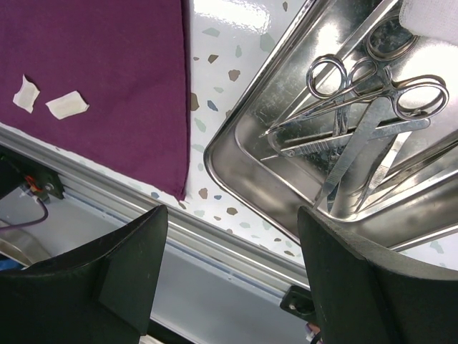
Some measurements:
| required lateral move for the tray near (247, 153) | Right |
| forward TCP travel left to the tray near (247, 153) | 0.10 m |
